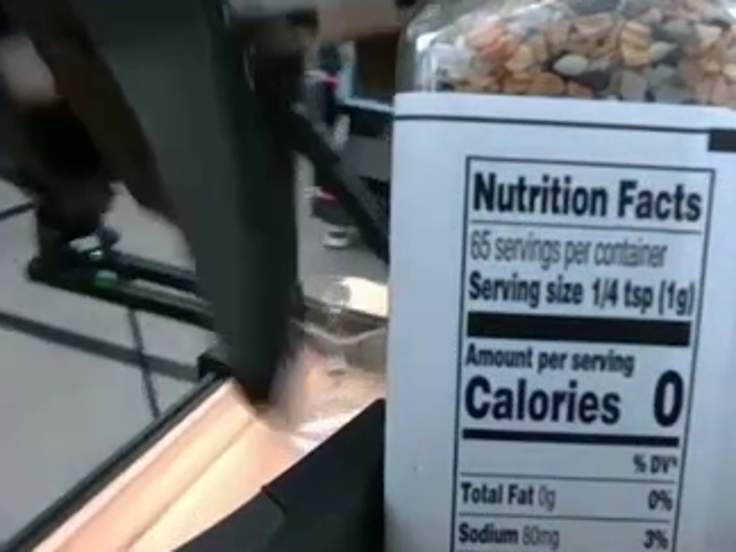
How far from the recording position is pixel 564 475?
74mm

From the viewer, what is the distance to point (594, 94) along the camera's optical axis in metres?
0.070

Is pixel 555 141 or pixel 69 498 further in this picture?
pixel 69 498

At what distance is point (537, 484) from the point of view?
0.074m

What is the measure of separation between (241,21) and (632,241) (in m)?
0.095

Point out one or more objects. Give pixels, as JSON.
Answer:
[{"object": "clear spice jar", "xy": [605, 350]}]

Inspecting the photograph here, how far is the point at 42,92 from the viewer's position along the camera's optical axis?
5.89 inches

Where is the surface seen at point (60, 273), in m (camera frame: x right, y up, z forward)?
(-0.316, 0.001, 0.832)

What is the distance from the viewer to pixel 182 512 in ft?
1.766

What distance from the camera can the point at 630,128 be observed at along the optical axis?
2.72 inches

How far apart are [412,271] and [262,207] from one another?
0.110ft

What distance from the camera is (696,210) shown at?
6.9cm

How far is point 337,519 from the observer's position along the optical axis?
0.069 m

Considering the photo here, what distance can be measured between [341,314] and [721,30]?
53.2 cm

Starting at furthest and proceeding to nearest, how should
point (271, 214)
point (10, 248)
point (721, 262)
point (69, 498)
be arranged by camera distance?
point (10, 248), point (69, 498), point (271, 214), point (721, 262)

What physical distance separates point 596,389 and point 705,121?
0.029 meters

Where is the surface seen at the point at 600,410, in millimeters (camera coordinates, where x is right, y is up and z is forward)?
(24, -14, 72)

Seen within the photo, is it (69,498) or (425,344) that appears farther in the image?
(69,498)
